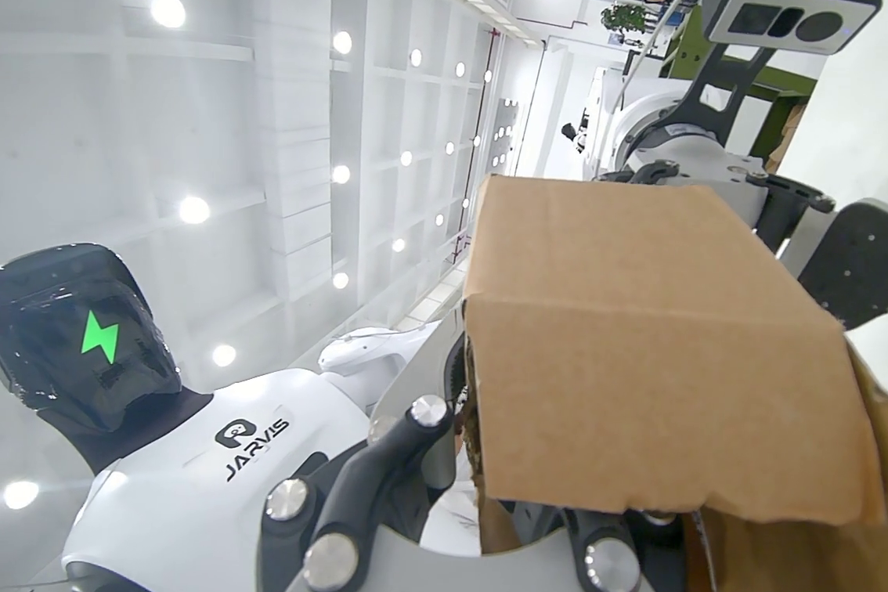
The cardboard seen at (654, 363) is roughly three inches across.
